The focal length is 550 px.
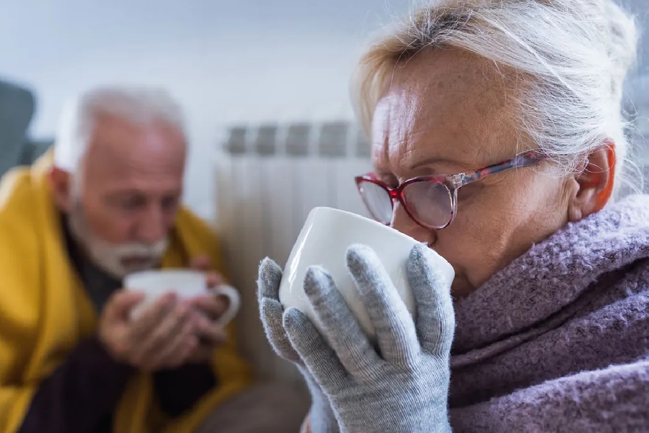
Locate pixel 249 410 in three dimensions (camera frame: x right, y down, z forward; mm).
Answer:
(-173, 447, 1258)

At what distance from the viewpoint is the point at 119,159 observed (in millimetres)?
1232

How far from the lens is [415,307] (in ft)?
1.71

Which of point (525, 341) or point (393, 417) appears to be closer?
point (393, 417)

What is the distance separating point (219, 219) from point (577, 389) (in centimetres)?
116

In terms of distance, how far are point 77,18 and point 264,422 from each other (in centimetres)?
141

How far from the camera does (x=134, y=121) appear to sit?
1259 mm

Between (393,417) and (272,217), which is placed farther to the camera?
(272,217)

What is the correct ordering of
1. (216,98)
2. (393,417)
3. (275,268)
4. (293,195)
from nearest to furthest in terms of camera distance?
(393,417) < (275,268) < (293,195) < (216,98)

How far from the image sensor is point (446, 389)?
53cm

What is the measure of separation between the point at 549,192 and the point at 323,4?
2.58 feet

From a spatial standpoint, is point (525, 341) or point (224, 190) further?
point (224, 190)

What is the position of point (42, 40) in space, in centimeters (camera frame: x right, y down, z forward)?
(-92, -58, 179)

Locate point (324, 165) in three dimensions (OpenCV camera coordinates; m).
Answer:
(0.00, -0.11, 1.19)

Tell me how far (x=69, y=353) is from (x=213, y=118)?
828 mm

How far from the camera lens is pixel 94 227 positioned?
1285mm

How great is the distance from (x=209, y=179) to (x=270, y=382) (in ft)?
2.28

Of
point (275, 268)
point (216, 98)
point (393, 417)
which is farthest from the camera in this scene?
point (216, 98)

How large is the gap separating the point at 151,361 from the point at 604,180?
0.92 meters

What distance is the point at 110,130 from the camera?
125cm

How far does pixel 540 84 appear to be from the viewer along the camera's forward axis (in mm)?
598

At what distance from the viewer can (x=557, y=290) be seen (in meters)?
0.57

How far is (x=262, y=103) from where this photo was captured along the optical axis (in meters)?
1.50
